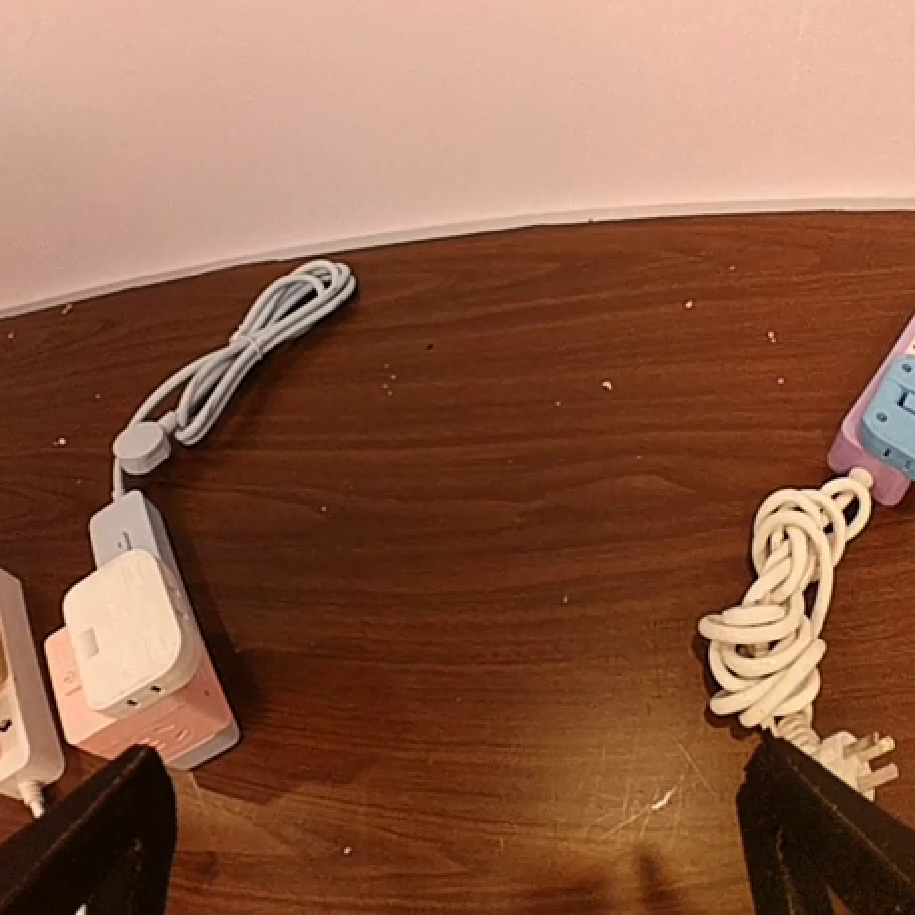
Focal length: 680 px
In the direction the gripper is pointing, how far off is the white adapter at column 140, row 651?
Something like 12.2 centimetres.
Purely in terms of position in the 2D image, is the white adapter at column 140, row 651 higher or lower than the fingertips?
The white adapter at column 140, row 651 is higher in the 2D image.
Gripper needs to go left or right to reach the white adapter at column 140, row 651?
Left, as far as I can tell.
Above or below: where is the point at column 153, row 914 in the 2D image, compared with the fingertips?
The point at column 153, row 914 appears below the fingertips in the 2D image.
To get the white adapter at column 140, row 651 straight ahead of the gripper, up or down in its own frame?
It's down in the gripper's frame.
